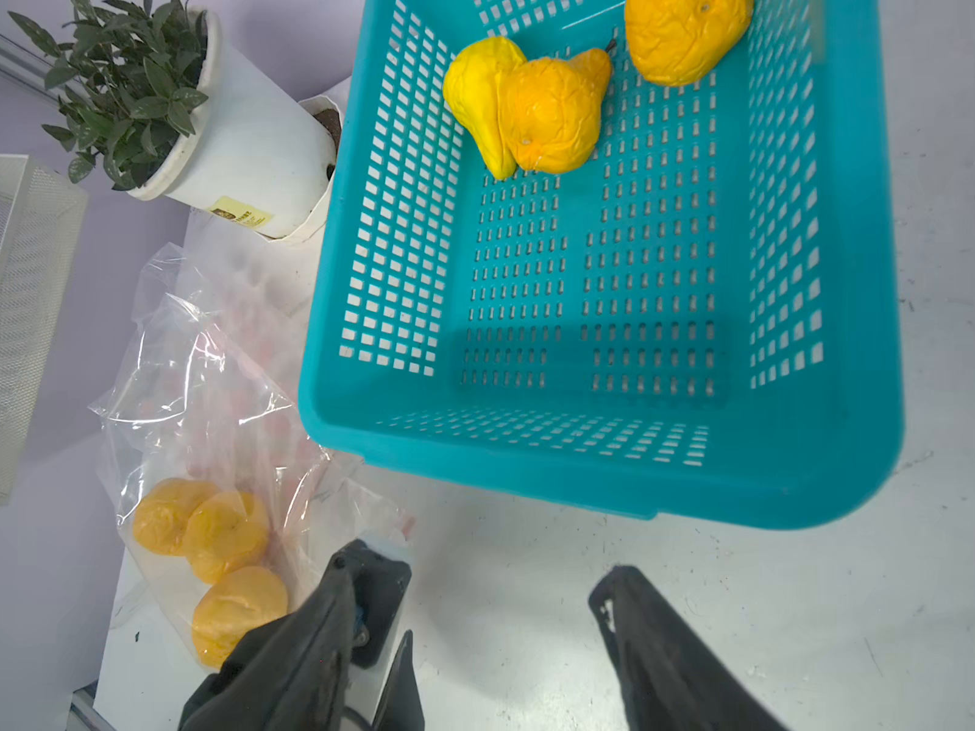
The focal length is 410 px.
To be in line with the potted plant, the fingertips should slide 27 cm left.
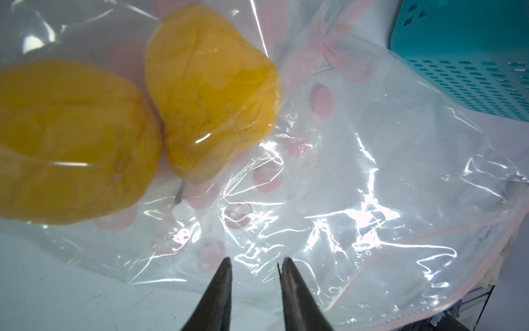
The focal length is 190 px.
To be in line with the bag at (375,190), the fingertips should slide 14 cm right.
